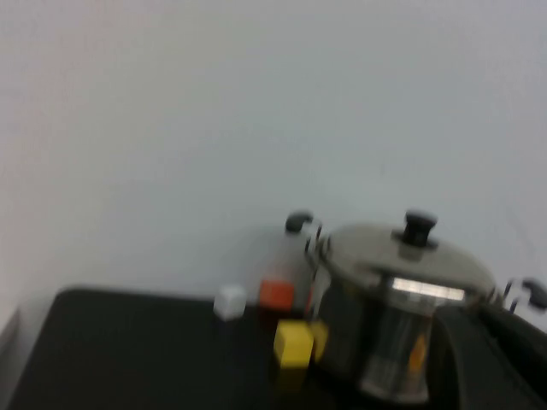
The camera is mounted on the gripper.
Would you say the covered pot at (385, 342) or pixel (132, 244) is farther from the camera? Pixel (132, 244).
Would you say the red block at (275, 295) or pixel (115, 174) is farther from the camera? The red block at (275, 295).
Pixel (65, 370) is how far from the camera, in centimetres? 52.9 centimetres.
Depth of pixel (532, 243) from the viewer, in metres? 0.827 metres.
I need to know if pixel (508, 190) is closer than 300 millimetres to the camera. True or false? False.
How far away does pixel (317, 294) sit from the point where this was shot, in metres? 0.633 metres.
